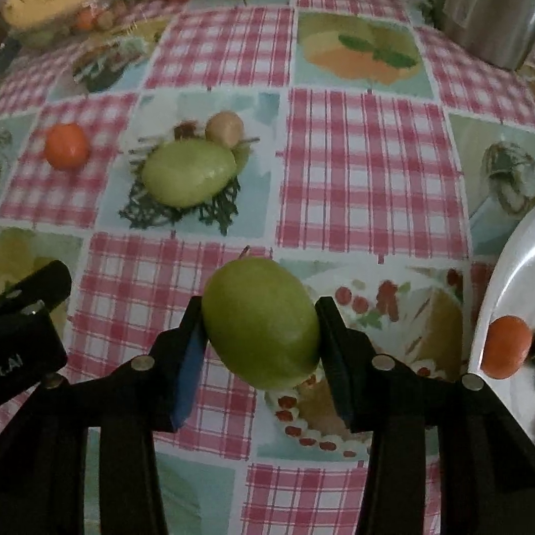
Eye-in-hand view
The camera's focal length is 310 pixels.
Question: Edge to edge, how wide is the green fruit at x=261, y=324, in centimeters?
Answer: 3.6 centimeters

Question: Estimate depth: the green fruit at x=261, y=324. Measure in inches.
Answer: It's about 3.6 inches away.

